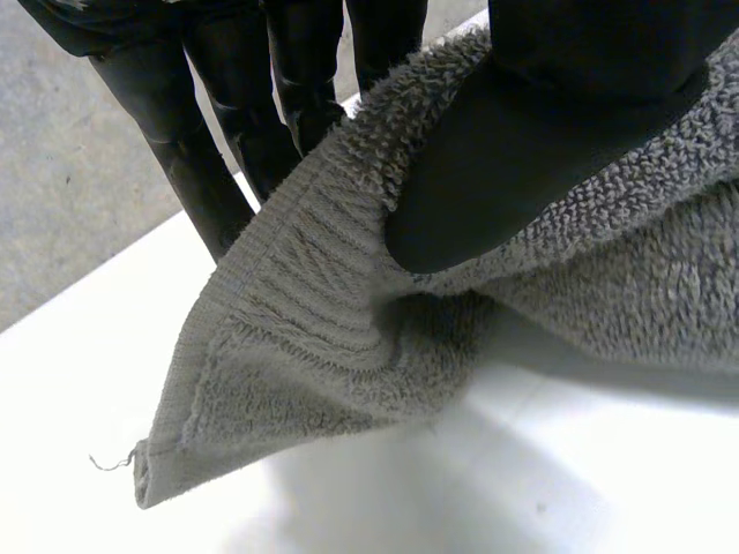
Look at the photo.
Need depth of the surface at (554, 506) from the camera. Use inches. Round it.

10 inches

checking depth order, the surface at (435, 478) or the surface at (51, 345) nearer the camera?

the surface at (435, 478)

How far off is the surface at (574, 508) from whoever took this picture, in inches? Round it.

10 inches

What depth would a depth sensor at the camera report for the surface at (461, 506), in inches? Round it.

11 inches

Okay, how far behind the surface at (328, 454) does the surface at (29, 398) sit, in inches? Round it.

4 inches

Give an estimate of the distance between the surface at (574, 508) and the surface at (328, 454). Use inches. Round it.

6 inches

